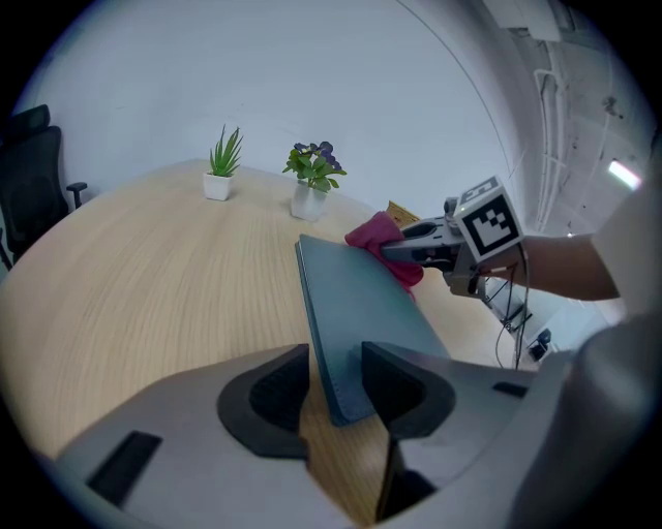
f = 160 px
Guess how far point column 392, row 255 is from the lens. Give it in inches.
I'd estimate 9.3 in.
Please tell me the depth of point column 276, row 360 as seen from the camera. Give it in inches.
2.8 in, roughly.
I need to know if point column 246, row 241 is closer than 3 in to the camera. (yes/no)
no
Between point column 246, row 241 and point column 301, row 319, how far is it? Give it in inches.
It comes to 5.2 in.
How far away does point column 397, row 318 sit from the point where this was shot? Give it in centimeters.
Looks like 14.5 cm.
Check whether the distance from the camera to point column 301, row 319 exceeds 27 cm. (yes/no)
no
